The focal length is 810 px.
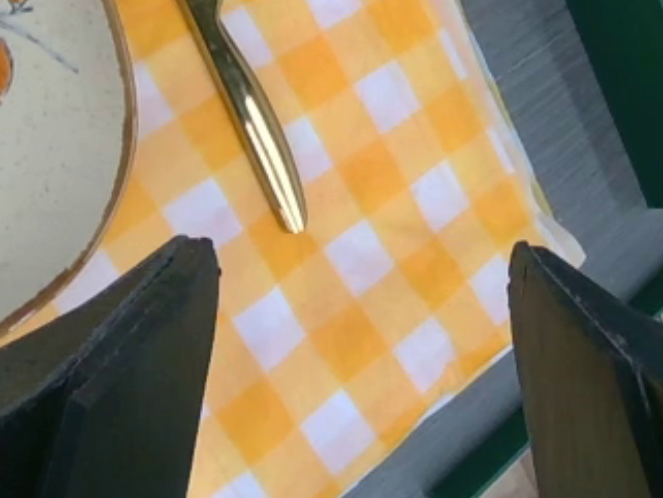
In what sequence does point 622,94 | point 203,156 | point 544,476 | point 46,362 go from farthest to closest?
point 622,94 → point 203,156 → point 544,476 → point 46,362

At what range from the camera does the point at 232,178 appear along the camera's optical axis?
0.33m

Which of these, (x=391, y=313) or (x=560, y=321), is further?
(x=391, y=313)

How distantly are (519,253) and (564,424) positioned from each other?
39mm

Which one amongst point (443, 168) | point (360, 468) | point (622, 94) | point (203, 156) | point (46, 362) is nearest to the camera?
point (46, 362)

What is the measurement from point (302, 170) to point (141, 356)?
247mm

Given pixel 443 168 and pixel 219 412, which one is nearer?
pixel 219 412

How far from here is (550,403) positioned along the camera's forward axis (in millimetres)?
114

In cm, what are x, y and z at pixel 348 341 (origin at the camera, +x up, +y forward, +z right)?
(-3.8, 34.9, 0.7)

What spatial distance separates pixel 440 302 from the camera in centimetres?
36.6

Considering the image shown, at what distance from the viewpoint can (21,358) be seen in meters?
0.09

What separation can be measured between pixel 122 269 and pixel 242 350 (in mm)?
57

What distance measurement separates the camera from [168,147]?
0.32 meters

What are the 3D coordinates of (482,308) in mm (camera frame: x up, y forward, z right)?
(-27, 375, 70)

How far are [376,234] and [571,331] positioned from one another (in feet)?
0.84

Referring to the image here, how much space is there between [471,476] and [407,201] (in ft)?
0.42

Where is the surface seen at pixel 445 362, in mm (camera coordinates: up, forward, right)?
(-50, 365, 51)

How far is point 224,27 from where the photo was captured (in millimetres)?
323

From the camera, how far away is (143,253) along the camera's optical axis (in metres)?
0.31

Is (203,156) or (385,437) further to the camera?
(385,437)

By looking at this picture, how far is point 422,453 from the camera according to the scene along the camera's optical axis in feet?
1.24

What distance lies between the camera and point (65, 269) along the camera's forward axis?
280mm

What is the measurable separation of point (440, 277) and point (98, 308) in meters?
0.27
